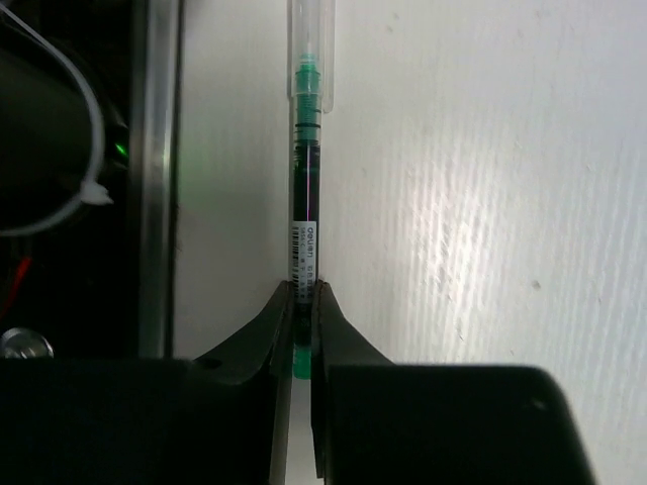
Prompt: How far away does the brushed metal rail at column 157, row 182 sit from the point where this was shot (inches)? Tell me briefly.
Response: Estimated at 5.6 inches.

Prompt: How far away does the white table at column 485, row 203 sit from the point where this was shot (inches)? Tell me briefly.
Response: Estimated at 5.7 inches.

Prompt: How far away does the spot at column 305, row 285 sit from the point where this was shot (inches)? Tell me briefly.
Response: Estimated at 5.3 inches.

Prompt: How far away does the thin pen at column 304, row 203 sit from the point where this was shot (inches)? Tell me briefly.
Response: Estimated at 5.2 inches.

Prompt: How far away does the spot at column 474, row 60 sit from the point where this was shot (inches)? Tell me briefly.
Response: Estimated at 5.5 inches.

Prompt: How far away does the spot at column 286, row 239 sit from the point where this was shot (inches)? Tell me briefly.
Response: Estimated at 5.8 inches.

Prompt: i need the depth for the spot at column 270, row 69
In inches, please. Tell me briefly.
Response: About 5.5 inches from the camera.

